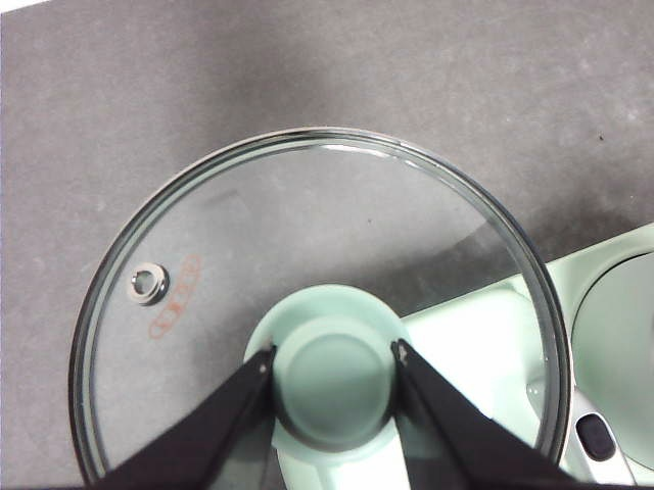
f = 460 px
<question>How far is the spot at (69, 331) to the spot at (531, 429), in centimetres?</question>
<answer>33.9 centimetres</answer>
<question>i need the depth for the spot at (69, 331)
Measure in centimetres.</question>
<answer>36.5 centimetres</answer>
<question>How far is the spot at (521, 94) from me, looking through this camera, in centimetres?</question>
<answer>42.4 centimetres</answer>
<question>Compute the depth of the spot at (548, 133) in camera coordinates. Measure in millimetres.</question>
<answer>418 millimetres</answer>
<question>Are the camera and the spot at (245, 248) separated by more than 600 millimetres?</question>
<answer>nope</answer>
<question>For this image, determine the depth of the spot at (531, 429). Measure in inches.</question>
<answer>11.1 inches</answer>
